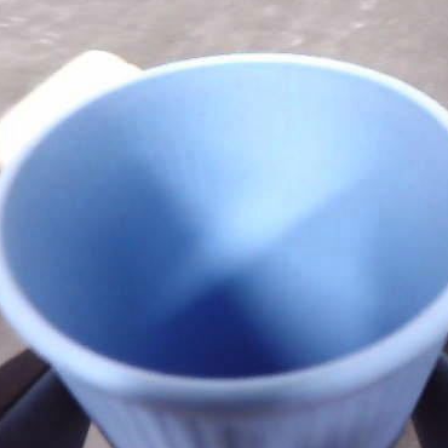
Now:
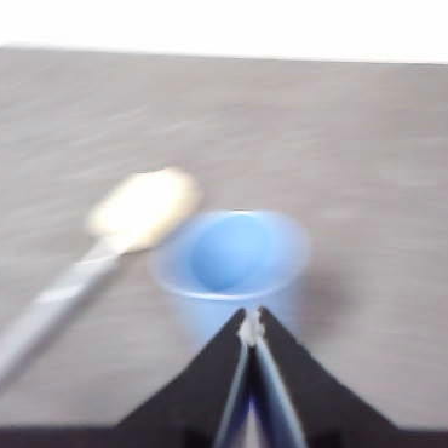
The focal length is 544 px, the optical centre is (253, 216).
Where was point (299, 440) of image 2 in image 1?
on the gripper
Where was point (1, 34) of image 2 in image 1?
out of view
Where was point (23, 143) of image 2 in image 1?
out of view
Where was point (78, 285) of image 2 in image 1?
out of view
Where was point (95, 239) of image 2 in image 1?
out of view
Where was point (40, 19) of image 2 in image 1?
out of view
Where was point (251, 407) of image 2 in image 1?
on the gripper
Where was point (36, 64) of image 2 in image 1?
out of view
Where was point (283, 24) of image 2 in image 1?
out of view
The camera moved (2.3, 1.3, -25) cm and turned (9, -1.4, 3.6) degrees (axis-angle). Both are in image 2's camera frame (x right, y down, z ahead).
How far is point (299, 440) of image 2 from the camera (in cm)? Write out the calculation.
In image 1: it moves with the camera, so can't triangulate
Depth by eye ~ 7.9 cm
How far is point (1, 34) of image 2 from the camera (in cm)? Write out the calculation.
In image 1: out of view, so can't triangulate
Depth by eye ~ 99.3 cm
